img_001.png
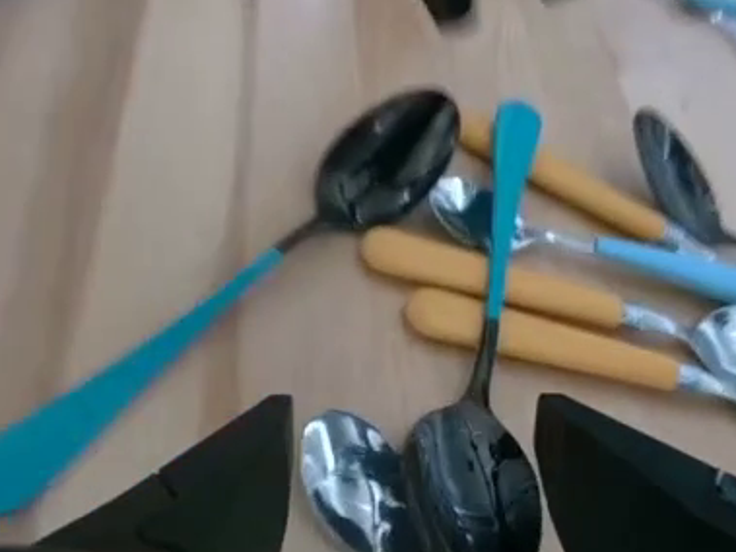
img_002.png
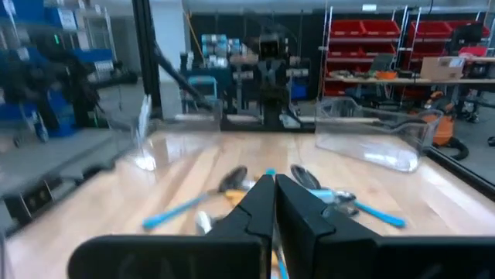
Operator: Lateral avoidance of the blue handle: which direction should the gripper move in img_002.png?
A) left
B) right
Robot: B
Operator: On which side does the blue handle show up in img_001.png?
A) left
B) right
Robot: B
